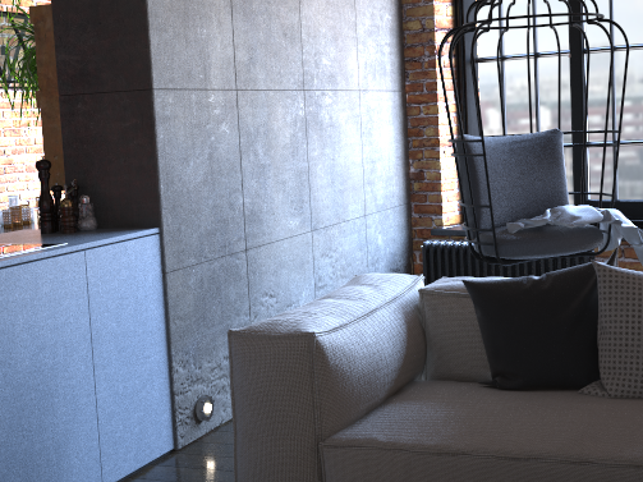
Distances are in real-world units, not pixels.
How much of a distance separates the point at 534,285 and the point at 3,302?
1555 mm

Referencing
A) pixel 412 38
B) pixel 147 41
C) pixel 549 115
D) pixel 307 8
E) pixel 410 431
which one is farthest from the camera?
pixel 549 115

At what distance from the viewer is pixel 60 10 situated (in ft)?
13.7

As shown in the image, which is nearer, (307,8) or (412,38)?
(307,8)

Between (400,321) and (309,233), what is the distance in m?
1.96

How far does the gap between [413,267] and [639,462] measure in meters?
4.22

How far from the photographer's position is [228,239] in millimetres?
4613

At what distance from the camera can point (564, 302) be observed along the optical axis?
3.27 m

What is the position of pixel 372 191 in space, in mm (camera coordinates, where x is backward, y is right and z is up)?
(-6226, 280, 274)

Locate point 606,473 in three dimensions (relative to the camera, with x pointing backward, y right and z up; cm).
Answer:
(-271, 68, -56)

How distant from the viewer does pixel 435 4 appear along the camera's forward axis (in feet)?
21.7

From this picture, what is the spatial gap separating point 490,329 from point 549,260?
2765 mm

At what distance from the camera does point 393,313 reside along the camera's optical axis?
3480 millimetres

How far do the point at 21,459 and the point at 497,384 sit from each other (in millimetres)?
1431

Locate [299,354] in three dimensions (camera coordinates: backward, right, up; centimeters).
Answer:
(-298, -6, -30)

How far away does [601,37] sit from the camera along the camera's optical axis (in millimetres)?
42664

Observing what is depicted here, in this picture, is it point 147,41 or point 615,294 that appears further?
point 147,41

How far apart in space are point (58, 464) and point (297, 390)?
987 millimetres

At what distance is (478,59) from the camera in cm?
676

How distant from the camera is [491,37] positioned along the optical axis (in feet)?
143

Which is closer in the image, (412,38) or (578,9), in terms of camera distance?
(578,9)

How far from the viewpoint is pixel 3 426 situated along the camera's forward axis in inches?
130

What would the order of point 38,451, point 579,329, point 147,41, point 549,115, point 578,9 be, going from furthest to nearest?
point 549,115 > point 578,9 > point 147,41 > point 38,451 > point 579,329
